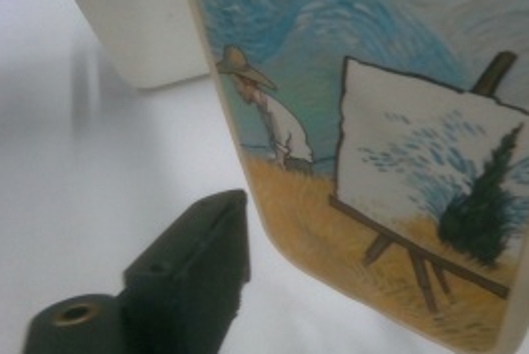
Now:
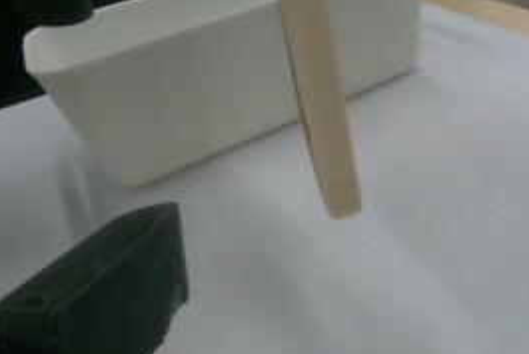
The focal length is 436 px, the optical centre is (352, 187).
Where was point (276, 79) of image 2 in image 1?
out of view
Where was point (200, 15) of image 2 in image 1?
out of view
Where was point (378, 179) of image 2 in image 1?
hidden
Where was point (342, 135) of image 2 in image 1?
moved
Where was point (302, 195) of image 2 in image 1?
hidden
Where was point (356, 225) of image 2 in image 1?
hidden
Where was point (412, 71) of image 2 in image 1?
hidden
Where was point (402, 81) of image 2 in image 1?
hidden
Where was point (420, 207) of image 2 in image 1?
hidden
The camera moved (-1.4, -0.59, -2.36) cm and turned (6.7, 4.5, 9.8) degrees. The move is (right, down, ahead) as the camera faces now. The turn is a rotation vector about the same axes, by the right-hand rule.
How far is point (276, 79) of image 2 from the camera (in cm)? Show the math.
In image 1: out of view, so can't triangulate
Depth by eye ≈ 30.6 cm
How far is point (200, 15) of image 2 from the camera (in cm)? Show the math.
In image 1: out of view, so can't triangulate
Depth by eye ≈ 34.9 cm
